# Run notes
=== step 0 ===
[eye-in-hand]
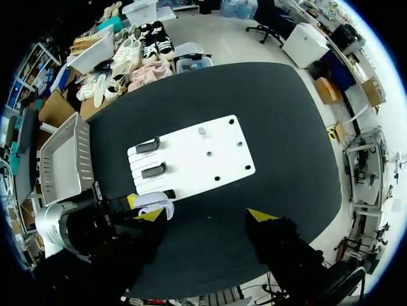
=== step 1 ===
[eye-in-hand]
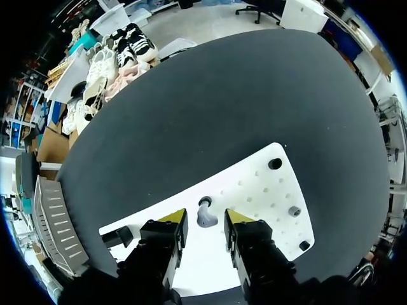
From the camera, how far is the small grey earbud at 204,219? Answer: The estimated depth of the small grey earbud at 204,219 from the camera is 3.9 in.
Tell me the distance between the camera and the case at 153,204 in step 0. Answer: The camera sees the case at 153,204 in step 0 at a depth of 6.0 in.
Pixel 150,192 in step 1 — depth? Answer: Along the camera's viewing axis, pixel 150,192 in step 1 is 5.9 in out.
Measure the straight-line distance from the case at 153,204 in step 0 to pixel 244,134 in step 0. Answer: The Euclidean distance from the case at 153,204 in step 0 to pixel 244,134 in step 0 measures 10.9 in.
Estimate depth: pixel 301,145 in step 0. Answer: The distance from the camera to pixel 301,145 in step 0 is 13.6 in.
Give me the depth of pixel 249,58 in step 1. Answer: The distance from the camera to pixel 249,58 in step 1 is 5.9 in.
